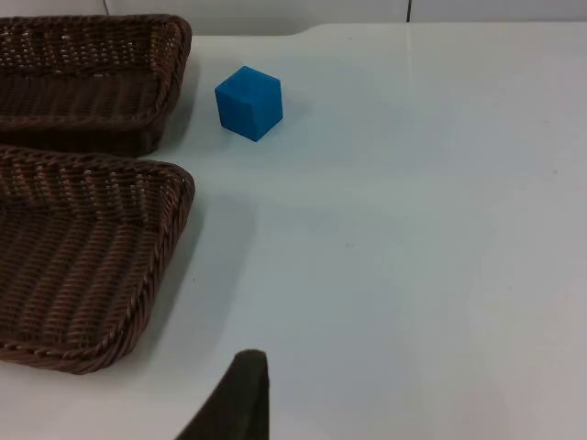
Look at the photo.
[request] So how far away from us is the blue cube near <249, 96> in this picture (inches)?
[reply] 21.9 inches
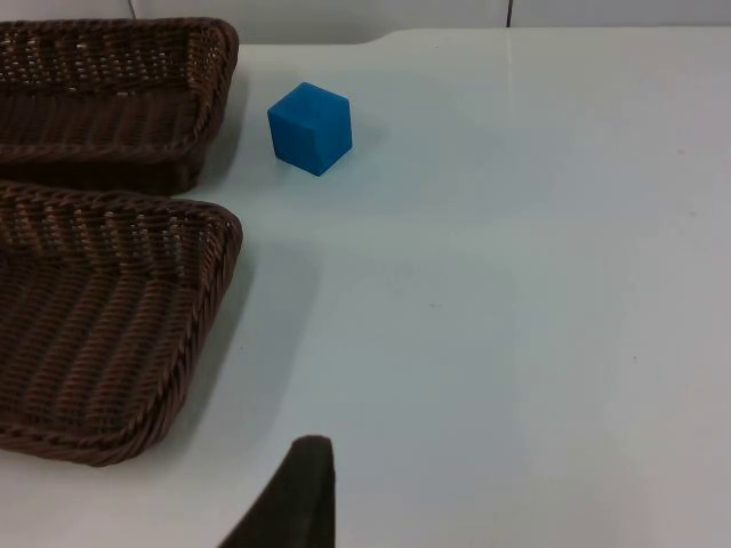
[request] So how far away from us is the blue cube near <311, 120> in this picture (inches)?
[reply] 21.9 inches
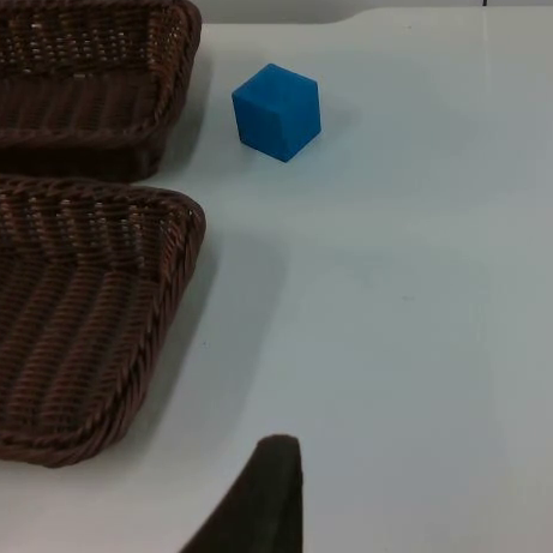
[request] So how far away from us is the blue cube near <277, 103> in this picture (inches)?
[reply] 21.9 inches
